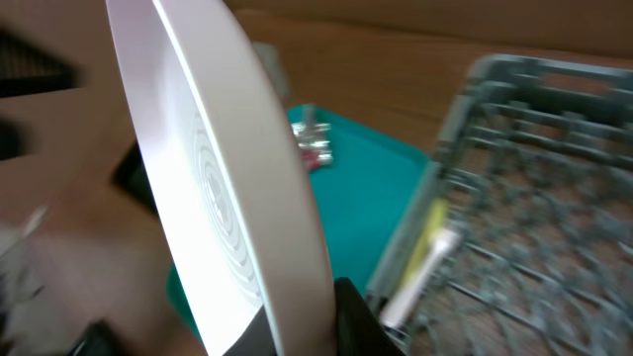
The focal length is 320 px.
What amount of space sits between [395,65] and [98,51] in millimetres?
712

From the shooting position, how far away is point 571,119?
1.311ft

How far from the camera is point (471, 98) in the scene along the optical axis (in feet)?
1.295

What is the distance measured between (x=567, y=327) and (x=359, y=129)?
0.365 m

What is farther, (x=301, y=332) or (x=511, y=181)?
(x=511, y=181)

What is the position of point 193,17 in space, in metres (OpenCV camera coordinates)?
(-0.024, -0.032, 0.063)

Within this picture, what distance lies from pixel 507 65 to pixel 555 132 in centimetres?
10.9

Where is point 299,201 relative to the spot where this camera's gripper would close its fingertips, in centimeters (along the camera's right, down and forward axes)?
(-0.3, -3.0, -3.2)

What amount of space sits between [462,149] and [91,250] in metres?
0.744

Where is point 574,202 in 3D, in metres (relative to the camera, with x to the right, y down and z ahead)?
(0.308, 0.030, 0.376)

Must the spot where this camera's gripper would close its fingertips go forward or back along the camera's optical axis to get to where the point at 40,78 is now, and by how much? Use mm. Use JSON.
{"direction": "forward", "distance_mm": 123}

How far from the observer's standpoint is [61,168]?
81.2 cm

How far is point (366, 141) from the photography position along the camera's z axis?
20.95 inches

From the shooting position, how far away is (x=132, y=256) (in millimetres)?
625

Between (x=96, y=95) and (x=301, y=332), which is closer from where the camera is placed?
(x=301, y=332)

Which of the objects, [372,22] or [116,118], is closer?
[372,22]

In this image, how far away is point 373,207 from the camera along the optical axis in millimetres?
478

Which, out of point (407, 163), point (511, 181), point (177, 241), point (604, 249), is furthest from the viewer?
point (407, 163)

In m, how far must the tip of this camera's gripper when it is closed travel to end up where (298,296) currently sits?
0.037

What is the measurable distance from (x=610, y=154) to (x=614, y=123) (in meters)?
0.038

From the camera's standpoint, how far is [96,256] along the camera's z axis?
663 millimetres

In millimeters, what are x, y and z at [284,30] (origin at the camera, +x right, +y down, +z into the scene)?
(-69, -343, 750)

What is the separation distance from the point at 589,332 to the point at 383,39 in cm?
54.0

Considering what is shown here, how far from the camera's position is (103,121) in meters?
0.846

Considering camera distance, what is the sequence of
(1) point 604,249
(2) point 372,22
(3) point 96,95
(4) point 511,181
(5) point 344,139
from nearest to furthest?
(1) point 604,249 < (4) point 511,181 < (5) point 344,139 < (2) point 372,22 < (3) point 96,95

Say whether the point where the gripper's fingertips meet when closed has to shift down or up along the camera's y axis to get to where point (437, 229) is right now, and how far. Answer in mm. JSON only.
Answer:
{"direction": "down", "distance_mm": 31}

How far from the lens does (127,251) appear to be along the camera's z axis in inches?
25.06
